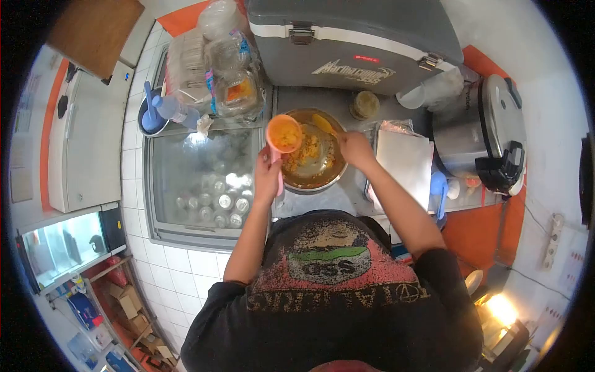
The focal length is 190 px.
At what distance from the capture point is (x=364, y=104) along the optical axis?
22.16 inches

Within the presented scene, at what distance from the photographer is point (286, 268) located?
0.27m

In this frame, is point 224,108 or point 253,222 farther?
point 224,108

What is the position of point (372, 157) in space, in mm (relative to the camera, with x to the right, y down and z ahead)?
(156, -53, 406)

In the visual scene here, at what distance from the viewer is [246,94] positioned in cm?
51.4

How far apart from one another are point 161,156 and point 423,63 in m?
0.98

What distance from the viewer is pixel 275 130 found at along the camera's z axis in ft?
1.54

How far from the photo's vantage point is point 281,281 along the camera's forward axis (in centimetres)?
24.0

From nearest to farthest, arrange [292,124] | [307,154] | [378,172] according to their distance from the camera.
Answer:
[378,172] → [292,124] → [307,154]

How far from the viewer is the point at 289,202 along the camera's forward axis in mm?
640

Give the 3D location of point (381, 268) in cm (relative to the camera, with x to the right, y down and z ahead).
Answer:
(11.3, 12.5, 23.5)

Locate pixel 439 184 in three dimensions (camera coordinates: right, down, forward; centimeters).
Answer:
(56.5, 1.4, 63.8)

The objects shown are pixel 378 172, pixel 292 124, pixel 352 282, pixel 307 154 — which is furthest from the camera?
pixel 307 154

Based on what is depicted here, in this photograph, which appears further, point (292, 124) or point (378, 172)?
point (292, 124)

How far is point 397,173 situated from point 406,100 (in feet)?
0.97

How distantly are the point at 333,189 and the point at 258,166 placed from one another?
29.3 centimetres

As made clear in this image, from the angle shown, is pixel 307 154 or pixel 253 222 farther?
pixel 307 154

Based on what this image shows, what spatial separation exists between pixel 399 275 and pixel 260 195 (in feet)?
1.11

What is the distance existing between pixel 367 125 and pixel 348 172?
183mm

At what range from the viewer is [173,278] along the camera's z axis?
4.904 ft

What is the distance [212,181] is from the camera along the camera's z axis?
0.82m

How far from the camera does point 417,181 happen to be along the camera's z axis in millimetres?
639

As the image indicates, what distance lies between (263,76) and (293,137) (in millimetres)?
237
